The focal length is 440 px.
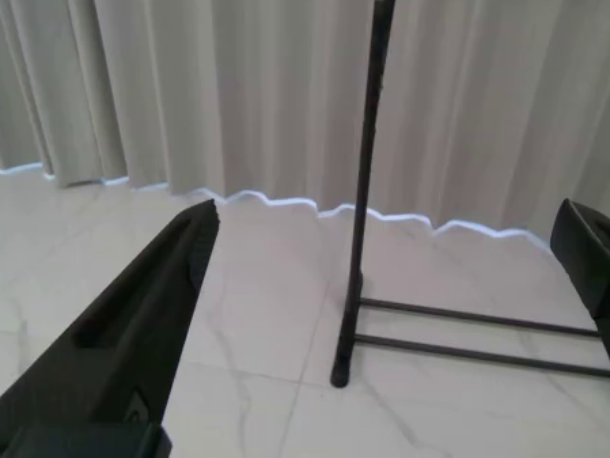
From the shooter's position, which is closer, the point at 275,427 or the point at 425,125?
the point at 275,427

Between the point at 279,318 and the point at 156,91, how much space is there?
883mm

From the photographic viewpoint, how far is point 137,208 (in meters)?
1.586

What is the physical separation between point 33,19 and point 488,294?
1653mm

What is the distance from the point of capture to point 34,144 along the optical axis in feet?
5.782

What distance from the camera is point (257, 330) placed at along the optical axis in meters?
1.115

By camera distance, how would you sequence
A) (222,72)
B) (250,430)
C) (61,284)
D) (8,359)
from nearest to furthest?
(250,430) < (8,359) < (61,284) < (222,72)

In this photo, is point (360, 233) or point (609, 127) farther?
point (609, 127)

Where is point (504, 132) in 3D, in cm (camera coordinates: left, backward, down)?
(-65.8, -138.8, -31.7)

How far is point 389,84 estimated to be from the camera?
4.589ft

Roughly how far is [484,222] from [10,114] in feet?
5.828

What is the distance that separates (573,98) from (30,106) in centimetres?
180.4

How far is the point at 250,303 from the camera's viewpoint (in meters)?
1.200

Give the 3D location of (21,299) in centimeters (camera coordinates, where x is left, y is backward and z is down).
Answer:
(71.1, -118.7, 17.9)

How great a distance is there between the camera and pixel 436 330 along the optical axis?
112.0 cm

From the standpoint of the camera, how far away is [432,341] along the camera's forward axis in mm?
1089

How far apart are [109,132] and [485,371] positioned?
1461mm

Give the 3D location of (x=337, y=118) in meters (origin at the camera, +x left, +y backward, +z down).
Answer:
(-0.115, -1.490, -0.371)

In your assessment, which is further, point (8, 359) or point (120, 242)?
point (120, 242)

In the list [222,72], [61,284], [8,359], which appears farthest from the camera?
[222,72]

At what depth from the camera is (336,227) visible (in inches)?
60.33

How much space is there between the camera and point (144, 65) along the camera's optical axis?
1508 mm

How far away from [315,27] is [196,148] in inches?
23.72
